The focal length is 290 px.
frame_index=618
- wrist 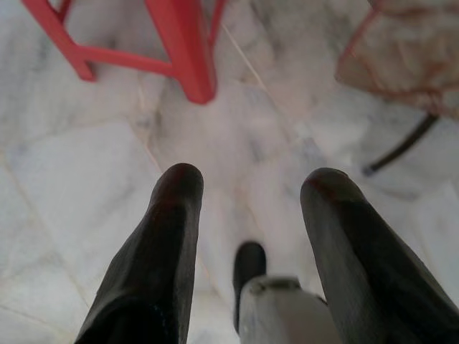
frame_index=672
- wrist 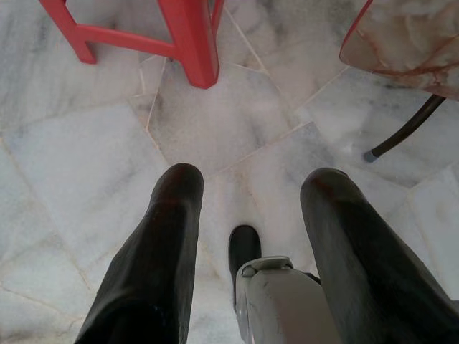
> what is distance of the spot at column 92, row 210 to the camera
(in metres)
0.658 m.
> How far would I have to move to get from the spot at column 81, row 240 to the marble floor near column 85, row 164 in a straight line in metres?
0.174 m.
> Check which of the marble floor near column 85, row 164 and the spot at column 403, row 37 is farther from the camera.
The marble floor near column 85, row 164.
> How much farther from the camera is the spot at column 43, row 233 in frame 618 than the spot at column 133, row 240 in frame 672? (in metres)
0.594 m.
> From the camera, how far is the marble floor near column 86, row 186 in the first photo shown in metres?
0.670 m.
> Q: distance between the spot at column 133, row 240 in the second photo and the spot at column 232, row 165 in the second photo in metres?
0.602 m.
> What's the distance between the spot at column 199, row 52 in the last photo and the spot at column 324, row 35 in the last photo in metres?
0.342 m.
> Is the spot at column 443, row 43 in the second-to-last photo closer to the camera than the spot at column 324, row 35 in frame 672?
Yes.
